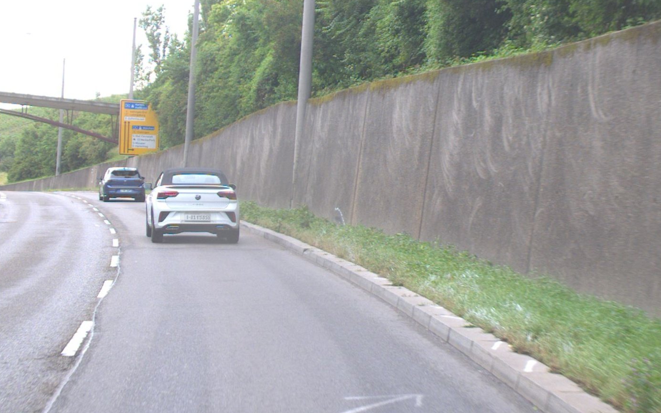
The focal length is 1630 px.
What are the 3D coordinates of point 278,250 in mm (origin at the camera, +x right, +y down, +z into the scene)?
(-944, 801, 29947)

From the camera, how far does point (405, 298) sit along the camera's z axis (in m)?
18.4

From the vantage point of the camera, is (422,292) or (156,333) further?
(422,292)

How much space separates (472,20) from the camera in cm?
3181

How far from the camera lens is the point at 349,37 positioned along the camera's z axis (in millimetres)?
46682

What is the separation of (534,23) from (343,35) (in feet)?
65.2

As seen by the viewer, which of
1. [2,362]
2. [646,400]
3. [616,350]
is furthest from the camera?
[2,362]

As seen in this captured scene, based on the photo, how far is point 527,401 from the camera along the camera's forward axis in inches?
426

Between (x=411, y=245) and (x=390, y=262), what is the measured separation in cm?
309

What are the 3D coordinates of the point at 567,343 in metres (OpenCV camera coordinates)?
(1.74, 1.00, 11.89)

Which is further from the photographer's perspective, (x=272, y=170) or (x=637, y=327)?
(x=272, y=170)

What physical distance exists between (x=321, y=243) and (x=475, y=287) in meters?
12.6

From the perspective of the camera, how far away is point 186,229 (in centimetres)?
3194

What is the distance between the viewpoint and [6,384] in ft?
37.5

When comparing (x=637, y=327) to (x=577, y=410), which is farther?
(x=637, y=327)

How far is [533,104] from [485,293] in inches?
157

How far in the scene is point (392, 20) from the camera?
3969cm

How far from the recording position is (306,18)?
5241cm

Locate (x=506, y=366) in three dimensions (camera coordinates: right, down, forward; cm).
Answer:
(131, 118, 1209)

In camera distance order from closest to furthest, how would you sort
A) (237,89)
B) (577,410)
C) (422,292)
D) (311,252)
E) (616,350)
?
(577,410)
(616,350)
(422,292)
(311,252)
(237,89)

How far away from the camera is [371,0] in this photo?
43969 mm

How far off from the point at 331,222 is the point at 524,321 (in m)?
20.1

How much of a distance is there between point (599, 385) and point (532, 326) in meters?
3.13
